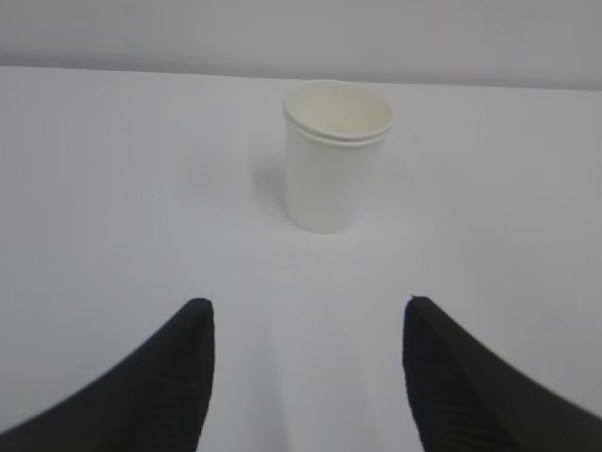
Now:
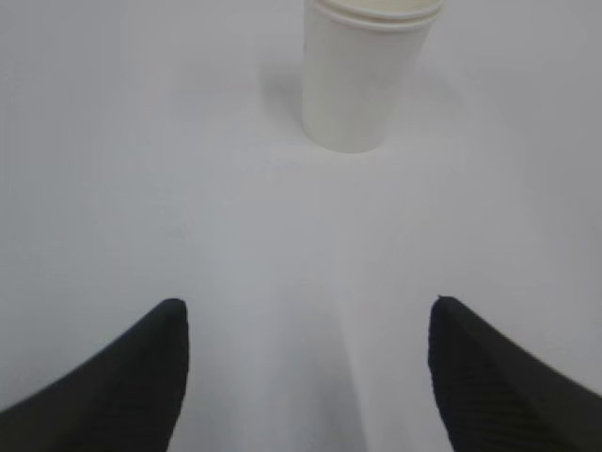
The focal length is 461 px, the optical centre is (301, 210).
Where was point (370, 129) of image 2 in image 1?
[340, 216]
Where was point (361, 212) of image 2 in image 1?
[334, 285]
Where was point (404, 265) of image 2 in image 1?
[369, 330]
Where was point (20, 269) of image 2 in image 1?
[54, 338]
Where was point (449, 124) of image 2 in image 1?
[407, 209]
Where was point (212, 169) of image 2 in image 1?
[210, 249]
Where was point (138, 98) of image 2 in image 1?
[148, 189]
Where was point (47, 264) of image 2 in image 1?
[76, 333]
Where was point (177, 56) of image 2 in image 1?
[180, 151]
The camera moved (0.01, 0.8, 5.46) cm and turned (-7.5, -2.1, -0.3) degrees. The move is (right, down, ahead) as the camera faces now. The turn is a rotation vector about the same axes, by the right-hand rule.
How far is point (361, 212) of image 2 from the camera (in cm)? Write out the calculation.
Match in image 1: (334, 285)
Lens distortion: small
Corrected for the turn = (334, 285) rotated by (7.5, 2.1, 0.3) degrees = (350, 224)
Disparity in y = 224 − 212 = 12 px
Pixels from centre = 224 − 210 = 14 px
Depth = (focal length × move down − pixels from centre × move ahead) / disparity = (461 × 0.8 − 14 × 5.46) / 12 = (368.8 − 76.44) / 12 = 292.36 / 12 = 24.4 cm
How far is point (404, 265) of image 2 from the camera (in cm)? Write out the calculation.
Match in image 1: (369, 330)
Lens distortion: small
Corrected for the turn = (369, 330) rotated by (7.5, 2.1, 0.3) degrees = (384, 268)
Disparity in x = 384 − 404 = -20 px
Pixels from centre = 384 − 301 = 83 px
Depth = (focal length × move right − pixels from centre × move ahead) / disparity = (461 × 0.01 − 83 × 5.46) / (-20) = (4.61 − 453.18) / (-20) = -448.57 / (-20) = 22.4 cm
